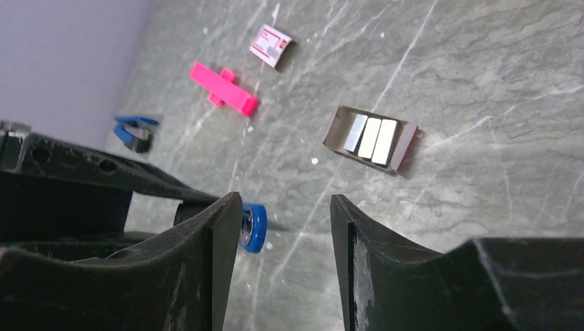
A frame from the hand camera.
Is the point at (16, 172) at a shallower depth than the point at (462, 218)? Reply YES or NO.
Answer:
YES.
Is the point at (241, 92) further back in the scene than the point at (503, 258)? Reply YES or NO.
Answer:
YES.
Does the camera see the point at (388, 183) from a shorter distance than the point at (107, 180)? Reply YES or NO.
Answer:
NO.
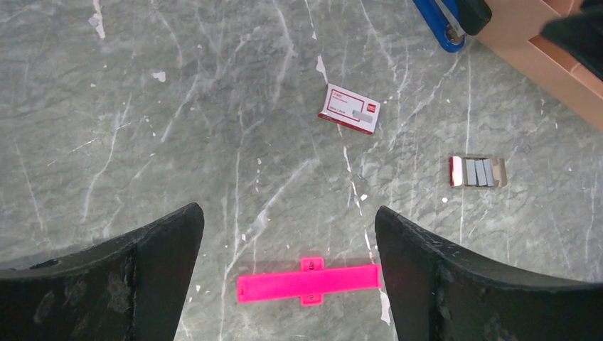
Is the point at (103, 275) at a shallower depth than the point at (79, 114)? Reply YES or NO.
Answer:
YES.
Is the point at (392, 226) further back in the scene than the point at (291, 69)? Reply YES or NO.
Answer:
NO.
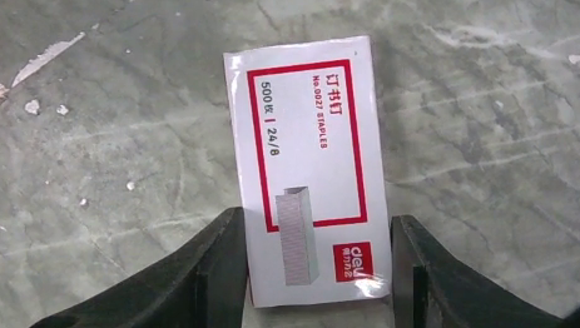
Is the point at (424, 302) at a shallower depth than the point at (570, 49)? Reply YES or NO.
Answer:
YES.
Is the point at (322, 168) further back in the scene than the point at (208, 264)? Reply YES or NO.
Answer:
YES.
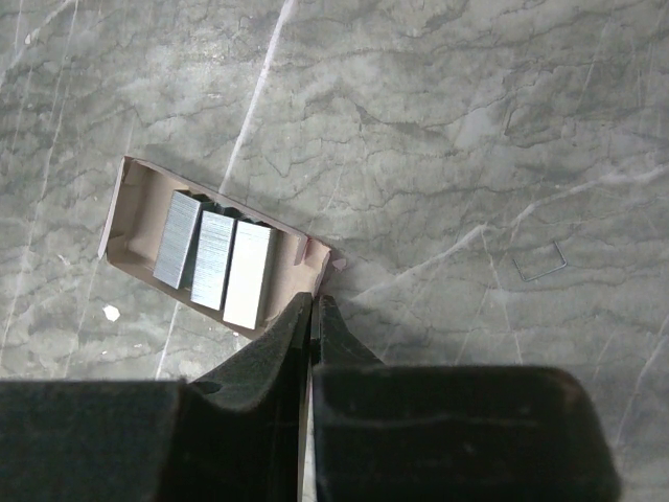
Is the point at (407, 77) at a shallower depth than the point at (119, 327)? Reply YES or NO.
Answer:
YES.
